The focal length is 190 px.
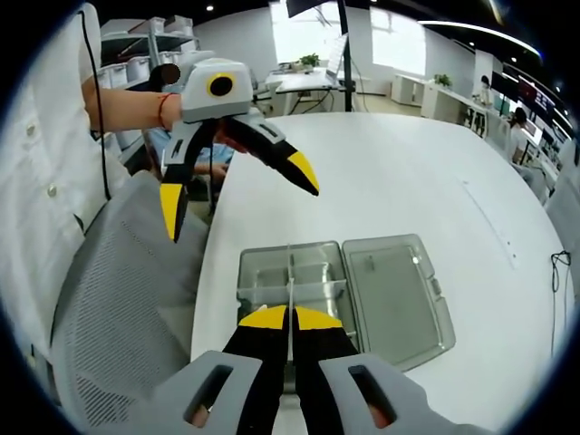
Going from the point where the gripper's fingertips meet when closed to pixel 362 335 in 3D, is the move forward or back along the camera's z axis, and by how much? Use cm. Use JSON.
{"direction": "forward", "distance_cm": 2.4}

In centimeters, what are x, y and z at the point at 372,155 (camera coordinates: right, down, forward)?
(19.9, -16.3, 42.0)

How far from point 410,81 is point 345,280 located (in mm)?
4962

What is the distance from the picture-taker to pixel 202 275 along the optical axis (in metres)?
0.253

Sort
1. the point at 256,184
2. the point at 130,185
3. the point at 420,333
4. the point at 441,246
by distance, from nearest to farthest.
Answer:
1. the point at 420,333
2. the point at 130,185
3. the point at 441,246
4. the point at 256,184

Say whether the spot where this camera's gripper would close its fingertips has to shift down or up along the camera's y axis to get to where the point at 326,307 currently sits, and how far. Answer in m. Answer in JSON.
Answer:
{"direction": "down", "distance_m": 0.039}

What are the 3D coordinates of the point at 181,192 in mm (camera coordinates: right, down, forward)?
(-91, -25, 140)

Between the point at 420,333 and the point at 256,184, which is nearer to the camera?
the point at 420,333

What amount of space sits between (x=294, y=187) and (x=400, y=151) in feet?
1.043

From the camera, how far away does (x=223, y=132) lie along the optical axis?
0.216m

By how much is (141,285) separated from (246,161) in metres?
0.363

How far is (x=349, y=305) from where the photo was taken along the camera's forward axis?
0.178 meters

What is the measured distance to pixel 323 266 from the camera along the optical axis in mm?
241

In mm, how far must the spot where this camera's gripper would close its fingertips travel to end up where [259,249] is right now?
109

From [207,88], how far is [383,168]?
14.85 inches

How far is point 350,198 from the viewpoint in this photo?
32.8cm

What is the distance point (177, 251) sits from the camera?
0.254m

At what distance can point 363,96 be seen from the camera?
3.621 m

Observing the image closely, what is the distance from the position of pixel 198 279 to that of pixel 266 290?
15.4 centimetres

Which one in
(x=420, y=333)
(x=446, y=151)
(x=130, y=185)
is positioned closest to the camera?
(x=420, y=333)

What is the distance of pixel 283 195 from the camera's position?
0.350 meters

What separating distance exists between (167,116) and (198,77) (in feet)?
0.354

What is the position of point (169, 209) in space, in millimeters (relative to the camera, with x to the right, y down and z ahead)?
(-97, -10, 131)

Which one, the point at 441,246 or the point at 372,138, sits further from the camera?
the point at 372,138

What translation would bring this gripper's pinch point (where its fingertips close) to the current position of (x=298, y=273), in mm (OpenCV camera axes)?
(6, 4, 116)

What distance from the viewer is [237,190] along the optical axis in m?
0.376

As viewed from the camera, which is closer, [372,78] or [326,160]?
[326,160]
